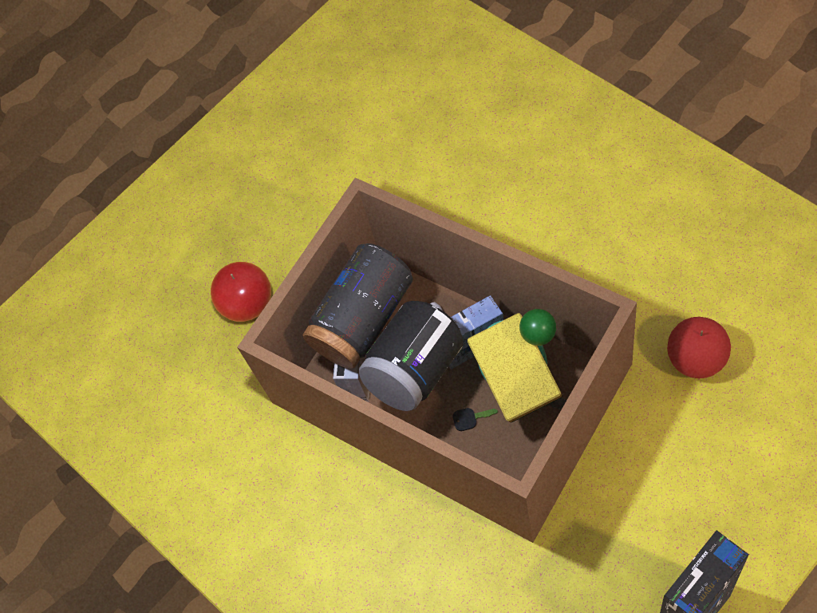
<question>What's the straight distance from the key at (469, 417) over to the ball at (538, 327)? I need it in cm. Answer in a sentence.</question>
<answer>It's about 18 centimeters.</answer>
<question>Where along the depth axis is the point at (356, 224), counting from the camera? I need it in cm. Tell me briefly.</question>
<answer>Looks like 147 centimeters.</answer>
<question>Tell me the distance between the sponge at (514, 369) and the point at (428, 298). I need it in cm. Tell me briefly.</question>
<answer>About 21 centimeters.</answer>
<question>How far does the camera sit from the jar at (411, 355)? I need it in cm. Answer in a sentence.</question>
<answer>It's 133 centimeters away.</answer>
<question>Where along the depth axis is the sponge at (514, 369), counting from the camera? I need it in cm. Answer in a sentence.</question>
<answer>The sponge at (514, 369) sits about 137 centimeters away.</answer>
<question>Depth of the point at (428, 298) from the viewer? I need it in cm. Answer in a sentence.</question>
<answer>I'd estimate 154 centimeters.</answer>
